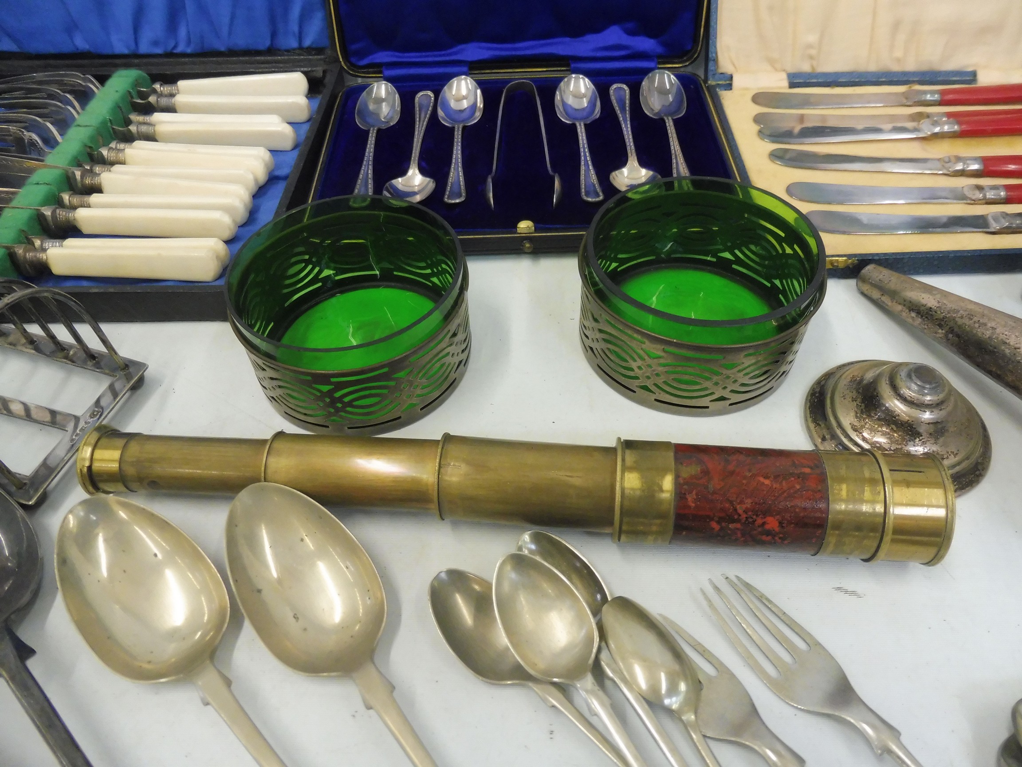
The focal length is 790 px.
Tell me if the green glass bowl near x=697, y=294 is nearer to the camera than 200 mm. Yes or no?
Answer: no
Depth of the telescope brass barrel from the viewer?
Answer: ~291 mm
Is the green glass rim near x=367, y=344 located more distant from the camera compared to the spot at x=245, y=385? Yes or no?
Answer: no
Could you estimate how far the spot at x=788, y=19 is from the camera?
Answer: ~488 mm
